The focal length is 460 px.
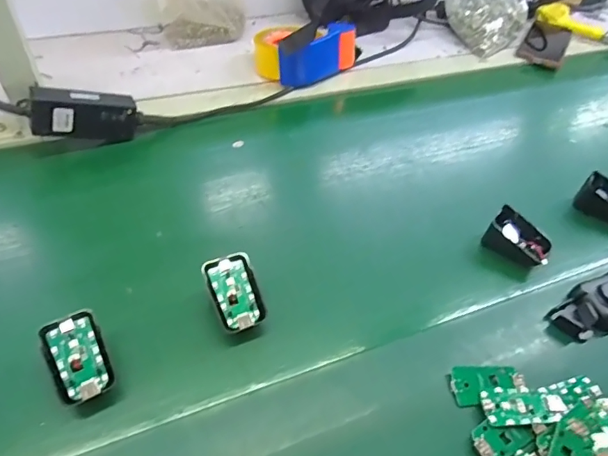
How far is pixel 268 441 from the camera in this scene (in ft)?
1.17

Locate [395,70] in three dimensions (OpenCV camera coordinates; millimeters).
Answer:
(161, -279, 817)

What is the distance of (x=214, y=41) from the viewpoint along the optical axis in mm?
782

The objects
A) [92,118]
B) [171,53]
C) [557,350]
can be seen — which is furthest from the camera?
[171,53]

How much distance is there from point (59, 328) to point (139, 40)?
57.7 cm

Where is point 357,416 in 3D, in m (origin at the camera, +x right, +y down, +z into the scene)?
(0.043, 0.152, 0.373)

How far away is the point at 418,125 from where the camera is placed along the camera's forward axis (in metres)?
0.79

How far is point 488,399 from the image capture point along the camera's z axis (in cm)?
38.4

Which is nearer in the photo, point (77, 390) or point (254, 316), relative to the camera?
point (77, 390)

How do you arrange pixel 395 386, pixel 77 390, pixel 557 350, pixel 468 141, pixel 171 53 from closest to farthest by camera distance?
pixel 77 390 < pixel 395 386 < pixel 557 350 < pixel 468 141 < pixel 171 53

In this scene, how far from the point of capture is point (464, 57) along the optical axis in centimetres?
81.3

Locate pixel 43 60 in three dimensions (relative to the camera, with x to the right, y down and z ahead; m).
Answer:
(-0.394, -0.253, 0.698)

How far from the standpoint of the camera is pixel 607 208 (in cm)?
55.1

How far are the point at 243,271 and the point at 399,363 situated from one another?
164 millimetres

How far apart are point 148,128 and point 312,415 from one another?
1.432ft

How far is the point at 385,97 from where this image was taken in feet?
2.53

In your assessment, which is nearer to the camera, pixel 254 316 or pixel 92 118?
pixel 254 316

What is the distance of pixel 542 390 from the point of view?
0.39 meters

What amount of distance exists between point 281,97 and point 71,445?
0.51 metres

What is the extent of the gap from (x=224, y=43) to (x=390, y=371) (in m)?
0.62

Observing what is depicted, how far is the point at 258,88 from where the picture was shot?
690 millimetres

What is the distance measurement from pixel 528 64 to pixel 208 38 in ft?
1.86

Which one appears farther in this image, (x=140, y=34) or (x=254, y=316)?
(x=140, y=34)
